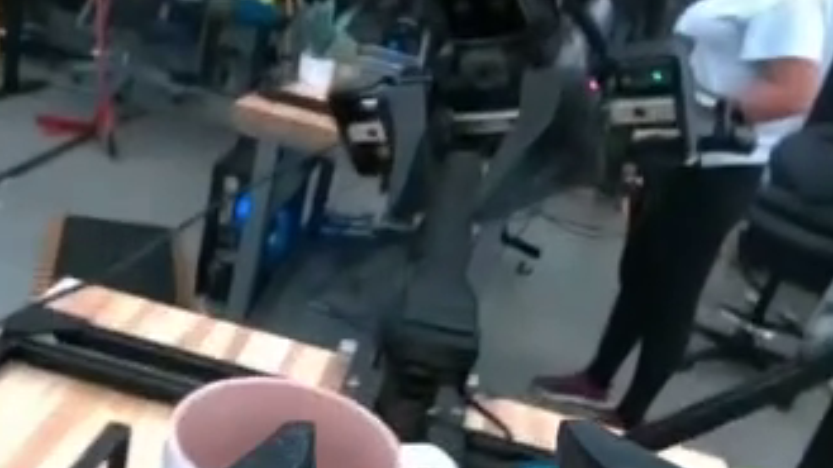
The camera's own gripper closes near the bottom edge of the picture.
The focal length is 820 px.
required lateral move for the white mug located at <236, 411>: Left
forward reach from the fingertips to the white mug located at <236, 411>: 21.1 centimeters
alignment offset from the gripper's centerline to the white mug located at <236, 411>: 6.4 centimeters to the left and 9.9 centimeters down
